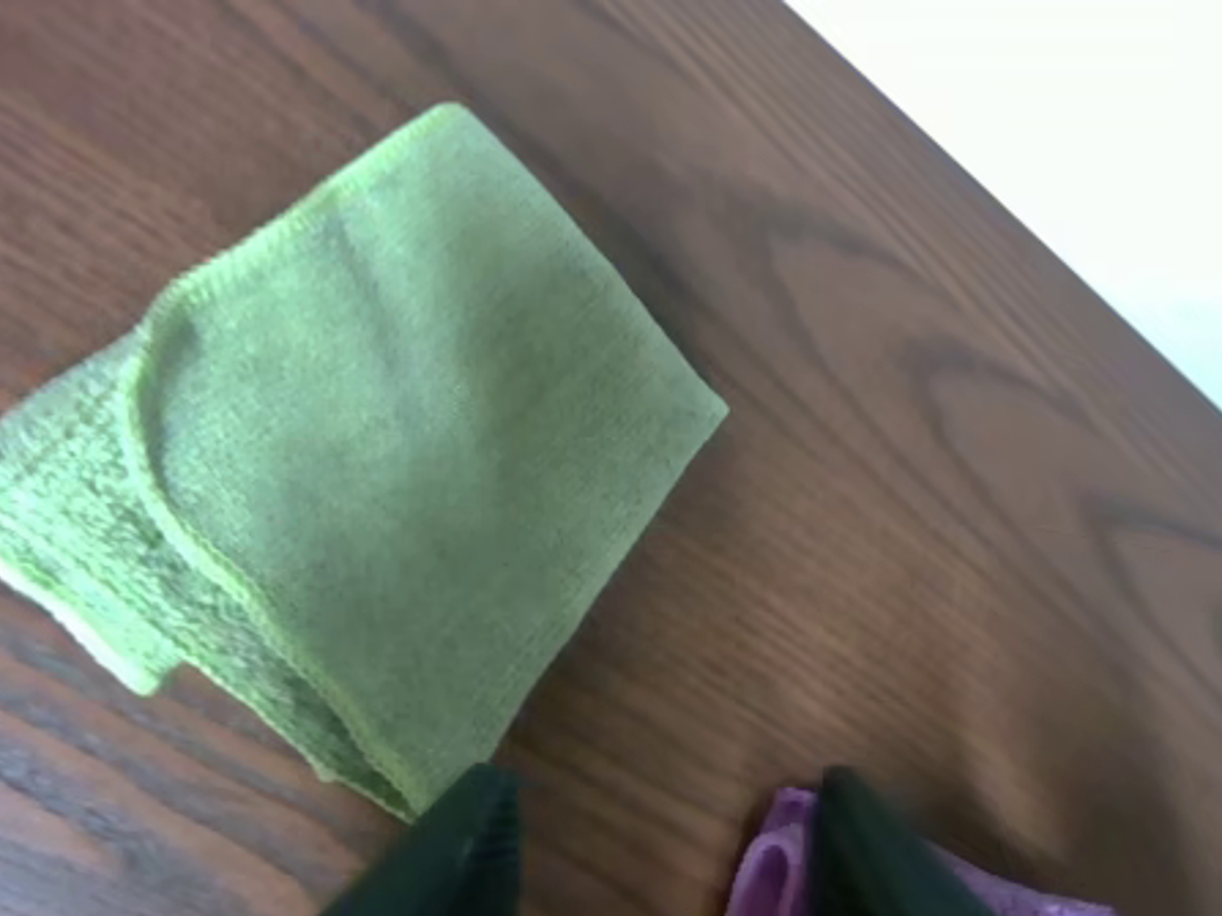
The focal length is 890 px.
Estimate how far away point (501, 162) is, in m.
0.229
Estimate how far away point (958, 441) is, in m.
0.340
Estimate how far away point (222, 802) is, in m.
0.204
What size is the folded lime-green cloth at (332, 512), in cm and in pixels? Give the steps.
Actual size ≈ 15.1 cm
Opposite edges: (126, 685), (616, 277)
Size in pixels = √((616 - 126)² + (685 - 277)²) = 638 px
